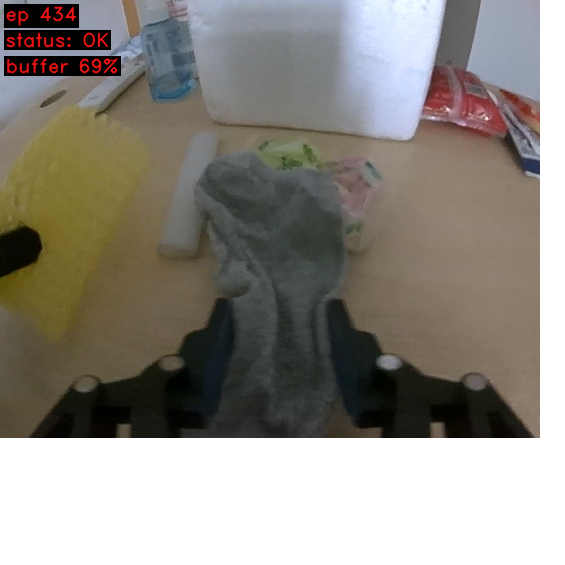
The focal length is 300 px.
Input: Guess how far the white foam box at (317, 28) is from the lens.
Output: About 6.3 inches.
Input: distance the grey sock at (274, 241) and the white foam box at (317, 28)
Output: About 5.4 inches.
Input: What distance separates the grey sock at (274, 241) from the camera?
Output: About 5.5 inches.
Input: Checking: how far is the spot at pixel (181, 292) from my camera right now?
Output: About 5.6 inches.
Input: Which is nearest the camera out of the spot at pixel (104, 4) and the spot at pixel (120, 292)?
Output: The spot at pixel (120, 292).
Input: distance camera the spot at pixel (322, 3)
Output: About 5.7 inches.
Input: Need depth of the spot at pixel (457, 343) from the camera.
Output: About 4.4 inches.
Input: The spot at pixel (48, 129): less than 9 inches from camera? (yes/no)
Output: Yes.
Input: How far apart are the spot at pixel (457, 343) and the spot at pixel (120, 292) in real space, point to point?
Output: About 6.8 inches.
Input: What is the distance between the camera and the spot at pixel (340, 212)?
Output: About 5.2 inches.
